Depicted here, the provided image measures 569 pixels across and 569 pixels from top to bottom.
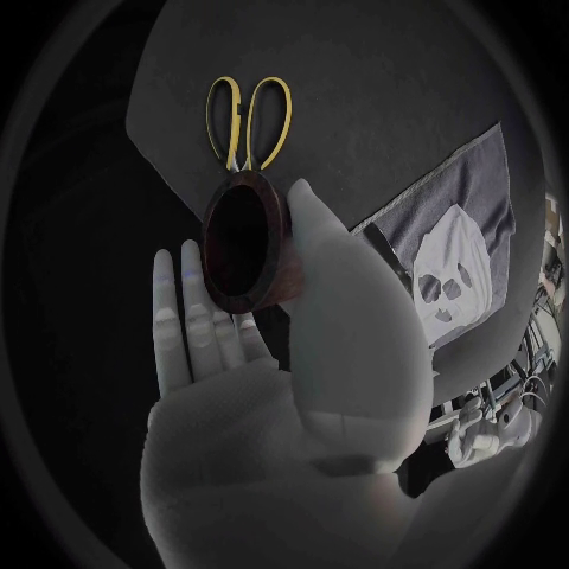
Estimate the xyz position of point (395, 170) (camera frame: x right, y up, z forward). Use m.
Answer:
(0.135, 0.107, 0.140)

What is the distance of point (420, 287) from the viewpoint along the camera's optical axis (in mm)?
197

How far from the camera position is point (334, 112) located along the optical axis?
131 millimetres

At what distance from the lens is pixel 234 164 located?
7.18 inches

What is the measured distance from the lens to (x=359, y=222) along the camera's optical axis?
18.7 centimetres

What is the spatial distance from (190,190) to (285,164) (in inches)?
6.40

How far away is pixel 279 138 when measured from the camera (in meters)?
0.160

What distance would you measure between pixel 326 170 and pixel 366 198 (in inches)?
2.24

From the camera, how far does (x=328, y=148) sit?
0.505 ft

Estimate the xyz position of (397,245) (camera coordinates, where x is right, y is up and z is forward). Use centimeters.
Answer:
(15.7, 4.0, 17.6)

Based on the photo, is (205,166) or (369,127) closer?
(369,127)

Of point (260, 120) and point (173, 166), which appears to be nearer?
point (260, 120)

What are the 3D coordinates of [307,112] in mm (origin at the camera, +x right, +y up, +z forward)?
(32, 155, 139)

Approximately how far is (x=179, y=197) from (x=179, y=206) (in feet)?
0.056

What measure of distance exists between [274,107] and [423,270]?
0.269 m

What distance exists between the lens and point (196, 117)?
6.33 inches

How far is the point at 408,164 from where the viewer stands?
130 millimetres

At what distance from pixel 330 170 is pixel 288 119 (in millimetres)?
67

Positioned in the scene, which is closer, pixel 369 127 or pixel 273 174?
pixel 369 127

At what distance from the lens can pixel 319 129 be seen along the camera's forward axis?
5.74 inches

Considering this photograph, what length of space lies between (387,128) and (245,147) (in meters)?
0.170
